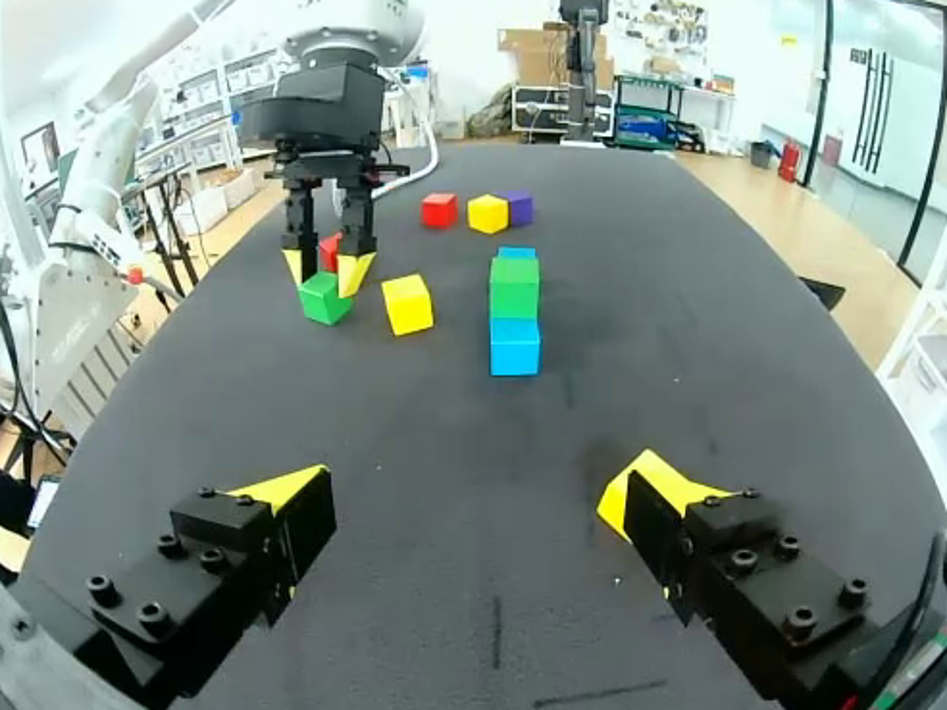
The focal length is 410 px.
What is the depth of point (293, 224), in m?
0.294
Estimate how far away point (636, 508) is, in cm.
9.8
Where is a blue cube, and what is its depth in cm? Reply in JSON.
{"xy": [512, 335], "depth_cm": 25.0}
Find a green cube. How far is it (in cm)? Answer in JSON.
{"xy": [324, 306], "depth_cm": 29.5}
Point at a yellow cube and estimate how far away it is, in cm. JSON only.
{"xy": [407, 295], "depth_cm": 28.3}
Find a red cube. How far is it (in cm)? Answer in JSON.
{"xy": [439, 204], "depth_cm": 42.2}
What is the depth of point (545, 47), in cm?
321.2
